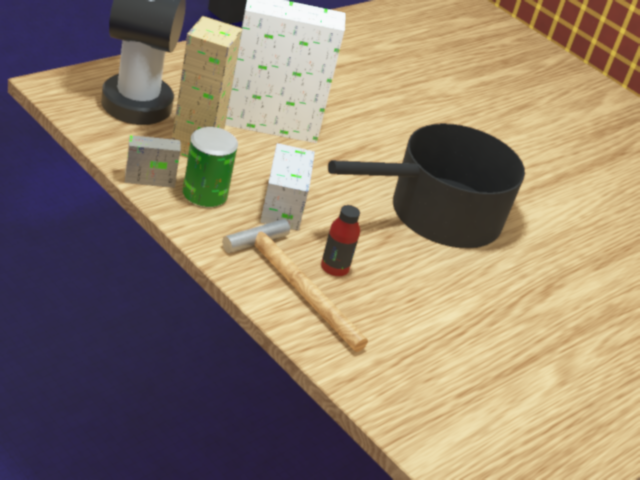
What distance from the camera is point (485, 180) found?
194.1cm

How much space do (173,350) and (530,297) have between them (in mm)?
980

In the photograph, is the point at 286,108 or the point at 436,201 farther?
the point at 286,108

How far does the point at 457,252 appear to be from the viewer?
71.45 inches

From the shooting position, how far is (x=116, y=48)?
3440 millimetres

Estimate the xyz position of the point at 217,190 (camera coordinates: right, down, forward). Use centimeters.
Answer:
(-16.1, -7.8, 174.9)

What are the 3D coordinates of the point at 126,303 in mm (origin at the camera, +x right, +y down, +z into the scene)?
(-445, 146, 2558)

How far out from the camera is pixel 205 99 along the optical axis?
179.0cm

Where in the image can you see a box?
(288, 186)

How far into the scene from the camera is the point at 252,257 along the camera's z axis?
1.697m

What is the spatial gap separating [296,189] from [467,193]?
270 millimetres

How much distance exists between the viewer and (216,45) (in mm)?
1729

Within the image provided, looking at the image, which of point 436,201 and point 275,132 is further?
point 275,132

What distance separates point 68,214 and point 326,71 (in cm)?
110.2

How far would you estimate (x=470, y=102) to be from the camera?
7.272ft

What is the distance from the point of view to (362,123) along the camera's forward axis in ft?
6.788

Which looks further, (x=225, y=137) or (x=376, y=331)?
(x=225, y=137)

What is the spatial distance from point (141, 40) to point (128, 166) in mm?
224
